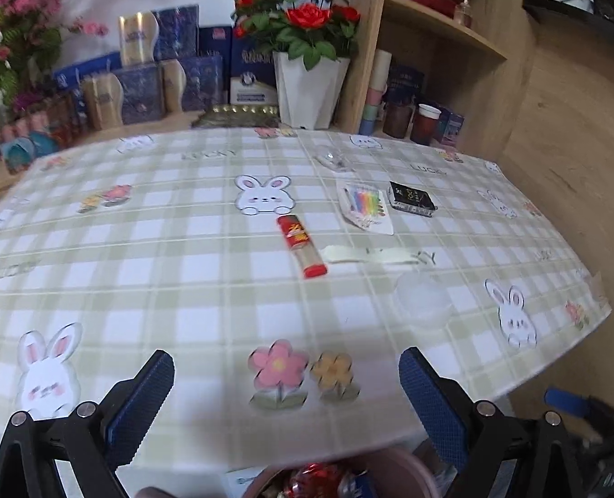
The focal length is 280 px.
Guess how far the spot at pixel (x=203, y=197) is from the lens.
Around 12.9 inches
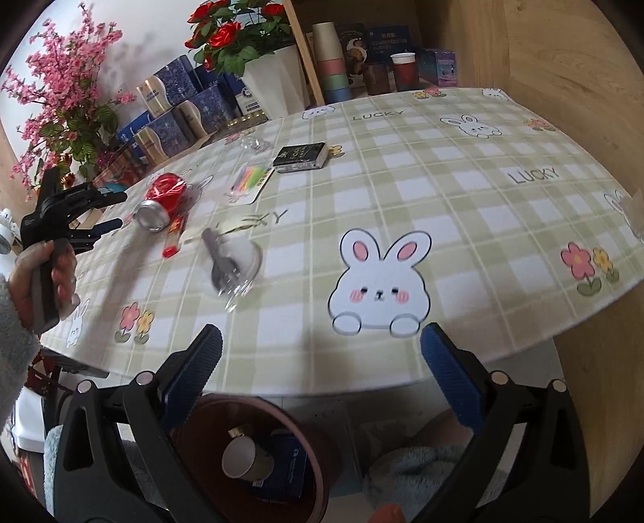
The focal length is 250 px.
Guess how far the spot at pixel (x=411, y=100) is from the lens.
Around 16.2 inches
